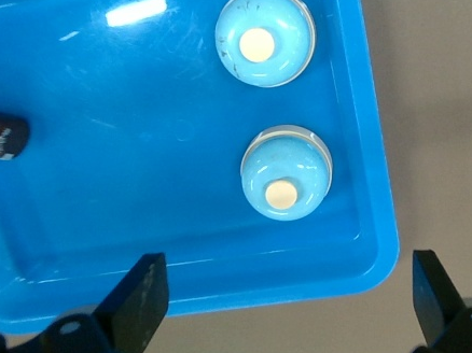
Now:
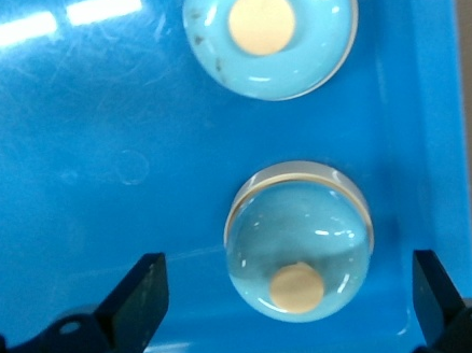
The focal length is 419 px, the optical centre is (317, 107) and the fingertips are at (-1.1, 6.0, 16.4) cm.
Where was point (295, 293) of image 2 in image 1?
[281, 197]
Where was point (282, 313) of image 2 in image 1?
[273, 210]
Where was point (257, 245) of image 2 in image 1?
[258, 171]
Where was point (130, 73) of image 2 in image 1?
[183, 72]
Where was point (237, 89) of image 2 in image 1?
[246, 81]
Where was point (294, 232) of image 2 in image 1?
[281, 163]
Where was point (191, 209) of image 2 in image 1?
[220, 155]
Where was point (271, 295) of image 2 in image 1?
[266, 199]
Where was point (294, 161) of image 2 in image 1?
[283, 125]
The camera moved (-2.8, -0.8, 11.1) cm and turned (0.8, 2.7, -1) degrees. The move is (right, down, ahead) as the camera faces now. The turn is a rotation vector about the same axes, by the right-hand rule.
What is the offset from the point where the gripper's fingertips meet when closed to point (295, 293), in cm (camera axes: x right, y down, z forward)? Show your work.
Same point in image 1: (281, 197)
Lens distortion: small
Without the rotation = (281, 197) rotated by (-0.8, -2.7, 1) degrees = (259, 203)
Disparity in y = 203 − 293 = -90 px
Pixels from centre = 203 − 107 = 96 px
Depth = (focal length × move down − pixels from centre × move ahead) / disparity = (419 × (-0.8) − 96 × 11.1) / (-90) = (-335.2 − 1065.6) / (-90) = -1400.8 / (-90) = 15.6 cm
Right of the camera = (x − centre x) × depth / focal length = (295 − 317) × 15.6 / 419 = -0.8 cm
Down from the camera = (y − centre y) × depth / focal length = (293 − 107) × 15.6 / 419 = 6.9 cm
Offset = (right, down, depth) − fingertips = (-0.8, 6.9, 15.6) − (-1.1, 6.0, 16.4) = (0.3, 0.9, -0.8) cm
Between the fingers? yes
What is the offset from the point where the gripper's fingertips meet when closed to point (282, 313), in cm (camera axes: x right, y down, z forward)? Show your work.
Same point in image 1: (273, 210)
Lens distortion: small
Without the rotation = (273, 210) rotated by (-0.8, -2.7, 1) degrees = (251, 216)
Disparity in y = 216 − 313 = -97 px
Pixels from centre = 216 − 107 = 109 px
Depth = (focal length × move down − pixels from centre × move ahead) / disparity = (419 × (-0.8) − 109 × 11.1) / (-97) = (-335.2 − 1209.9) / (-97) = -1545.1 / (-97) = 15.9 cm
Right of the camera = (x − centre x) × depth / focal length = (282 − 317) × 15.9 / 419 = -1.3 cm
Down from the camera = (y − centre y) × depth / focal length = (313 − 107) × 15.9 / 419 = 7.8 cm
Offset = (right, down, depth) − fingertips = (-1.3, 7.8, 15.9) − (-1.1, 6.0, 16.4) = (-0.2, 1.8, -0.5) cm
Between the fingers? no
